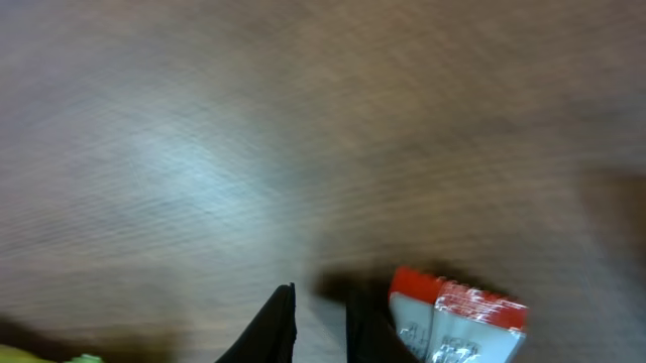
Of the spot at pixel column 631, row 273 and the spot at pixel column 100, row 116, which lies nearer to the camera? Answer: The spot at pixel column 631, row 273.
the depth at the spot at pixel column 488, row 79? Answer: Around 8.3 centimetres.
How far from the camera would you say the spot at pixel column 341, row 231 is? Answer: Around 9.8 centimetres.
